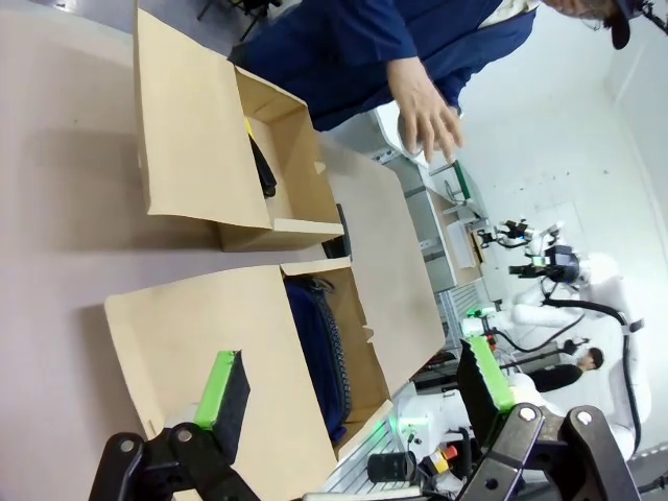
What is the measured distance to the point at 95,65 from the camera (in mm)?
350

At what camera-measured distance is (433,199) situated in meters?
2.381

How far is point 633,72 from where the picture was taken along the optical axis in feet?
6.965

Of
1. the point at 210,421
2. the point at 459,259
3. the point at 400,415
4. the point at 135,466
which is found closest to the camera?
the point at 135,466

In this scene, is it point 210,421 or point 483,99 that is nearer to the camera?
point 210,421

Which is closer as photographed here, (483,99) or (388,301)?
(388,301)

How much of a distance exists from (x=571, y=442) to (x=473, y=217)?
3005 millimetres

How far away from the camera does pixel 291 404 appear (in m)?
0.371

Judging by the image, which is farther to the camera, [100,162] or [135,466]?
[100,162]

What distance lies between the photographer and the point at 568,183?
280.5cm

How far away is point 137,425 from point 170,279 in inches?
6.39

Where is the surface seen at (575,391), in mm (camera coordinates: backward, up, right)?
(-2598, -1148, 2043)

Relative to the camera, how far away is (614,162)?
259.8 centimetres

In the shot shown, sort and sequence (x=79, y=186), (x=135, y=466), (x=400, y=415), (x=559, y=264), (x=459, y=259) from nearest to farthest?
(x=135, y=466) → (x=79, y=186) → (x=559, y=264) → (x=400, y=415) → (x=459, y=259)

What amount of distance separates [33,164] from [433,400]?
3.488ft

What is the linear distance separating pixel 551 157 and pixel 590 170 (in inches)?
14.87

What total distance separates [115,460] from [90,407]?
26.3 cm

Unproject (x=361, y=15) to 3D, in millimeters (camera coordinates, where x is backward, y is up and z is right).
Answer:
(-483, 358, 41)

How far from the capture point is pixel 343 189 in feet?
2.760

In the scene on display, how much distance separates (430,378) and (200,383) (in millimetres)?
2484

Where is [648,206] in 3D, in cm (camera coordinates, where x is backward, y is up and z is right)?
(-242.3, 42.8, 270.4)

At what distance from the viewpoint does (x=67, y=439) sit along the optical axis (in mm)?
236

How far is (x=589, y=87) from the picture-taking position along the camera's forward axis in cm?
260.7
